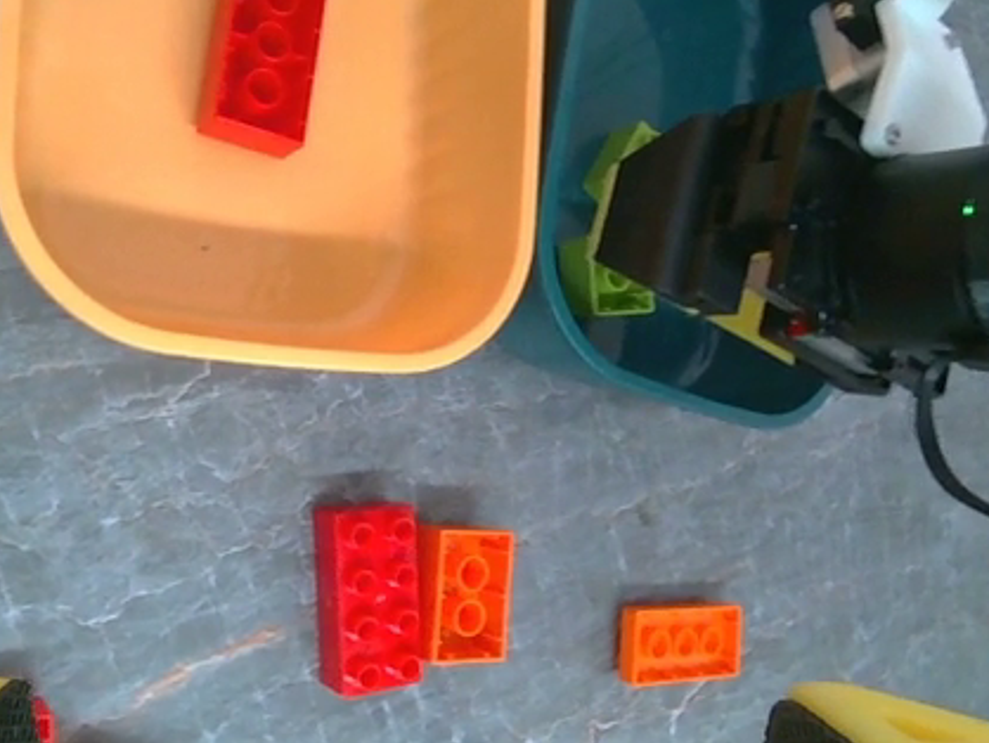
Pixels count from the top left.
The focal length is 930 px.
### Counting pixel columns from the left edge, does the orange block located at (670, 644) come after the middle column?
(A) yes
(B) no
(A) yes

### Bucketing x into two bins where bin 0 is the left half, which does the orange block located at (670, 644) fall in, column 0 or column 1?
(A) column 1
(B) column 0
(A) column 1

